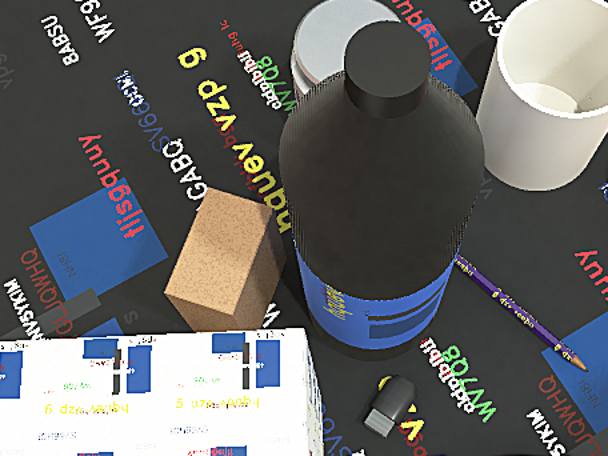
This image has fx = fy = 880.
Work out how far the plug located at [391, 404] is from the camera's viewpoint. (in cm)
55.1
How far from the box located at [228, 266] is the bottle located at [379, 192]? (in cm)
18.1
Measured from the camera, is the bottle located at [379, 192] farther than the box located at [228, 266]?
No
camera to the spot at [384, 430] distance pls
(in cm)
54.8
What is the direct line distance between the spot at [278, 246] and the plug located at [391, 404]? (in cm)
12.4
